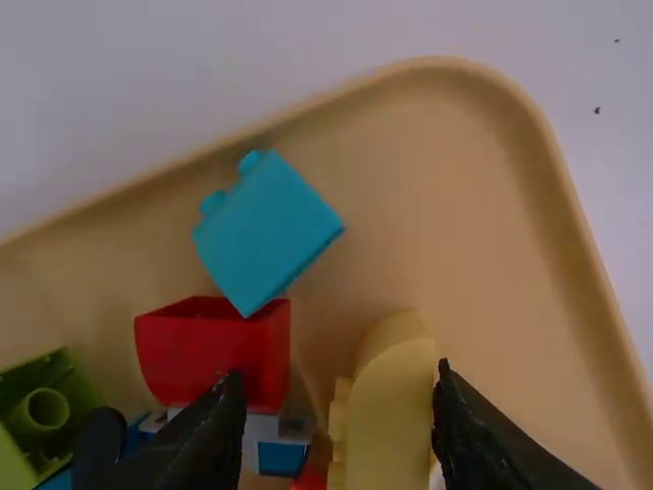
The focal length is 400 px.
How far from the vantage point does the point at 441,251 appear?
4.74 inches

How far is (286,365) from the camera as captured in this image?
0.395ft

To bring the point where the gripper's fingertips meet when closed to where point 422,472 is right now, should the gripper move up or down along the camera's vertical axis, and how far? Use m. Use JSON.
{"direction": "down", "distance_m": 0.018}

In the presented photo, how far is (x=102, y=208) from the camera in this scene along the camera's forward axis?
0.416ft

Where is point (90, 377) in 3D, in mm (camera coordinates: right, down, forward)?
(-82, 43, 133)

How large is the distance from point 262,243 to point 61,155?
8.8 centimetres

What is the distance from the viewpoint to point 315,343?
12.6cm

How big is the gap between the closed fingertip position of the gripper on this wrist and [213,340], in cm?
3.3

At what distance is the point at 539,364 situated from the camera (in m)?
0.120

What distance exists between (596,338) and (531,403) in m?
0.027

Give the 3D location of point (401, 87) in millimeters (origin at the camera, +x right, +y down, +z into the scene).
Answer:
(19, -48, 117)

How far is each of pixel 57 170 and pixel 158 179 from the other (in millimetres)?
41

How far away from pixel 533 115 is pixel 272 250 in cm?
8.0

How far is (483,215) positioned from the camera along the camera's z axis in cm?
11.9

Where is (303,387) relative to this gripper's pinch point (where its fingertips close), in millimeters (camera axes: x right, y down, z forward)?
(-11, 10, 32)

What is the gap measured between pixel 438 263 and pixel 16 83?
0.497 feet

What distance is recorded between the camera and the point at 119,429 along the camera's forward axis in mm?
106

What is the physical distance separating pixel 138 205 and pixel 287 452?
8.9 cm

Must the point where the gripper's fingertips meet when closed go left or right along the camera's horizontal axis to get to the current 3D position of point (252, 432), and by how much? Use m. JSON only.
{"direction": "left", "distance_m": 0.024}

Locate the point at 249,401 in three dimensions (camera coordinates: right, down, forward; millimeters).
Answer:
(-22, 39, 102)

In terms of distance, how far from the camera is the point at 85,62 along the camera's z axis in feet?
0.427

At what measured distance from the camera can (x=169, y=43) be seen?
0.417ft
